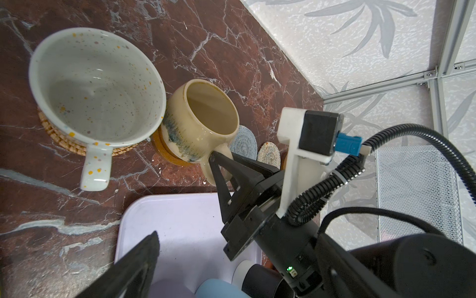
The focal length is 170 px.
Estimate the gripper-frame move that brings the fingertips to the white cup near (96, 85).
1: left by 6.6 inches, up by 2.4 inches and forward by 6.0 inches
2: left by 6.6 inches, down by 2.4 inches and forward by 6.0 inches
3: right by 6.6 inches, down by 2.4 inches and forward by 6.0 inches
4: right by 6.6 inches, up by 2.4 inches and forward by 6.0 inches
1
